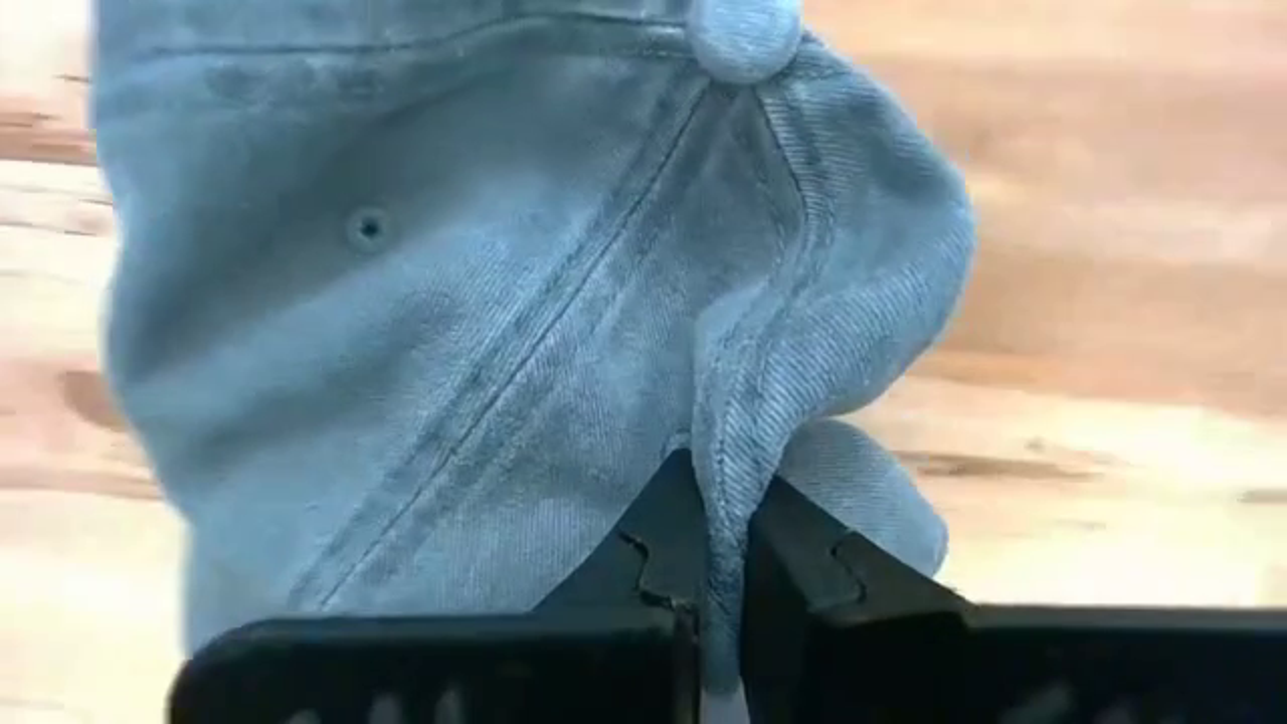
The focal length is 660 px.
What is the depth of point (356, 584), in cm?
13.2
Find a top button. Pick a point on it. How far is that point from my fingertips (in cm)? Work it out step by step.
Where the fingertips would meet: pixel (721, 472), depth ≈ 10.9 cm
Top button: pixel (747, 31), depth ≈ 10.7 cm
Forward = object depth − fingertip depth = 10.7 − 10.9 = -0.2 cm
Right of the fingertips ≈ 0.4 cm
Down from the fingertips ≈ -7.3 cm
Straight-line distance = √(forward² + right² + down²) = √((-0.2)² + 0.4² + (-7.3)²) = 7.3 cm
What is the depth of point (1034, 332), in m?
0.15
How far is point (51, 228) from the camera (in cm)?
17.3
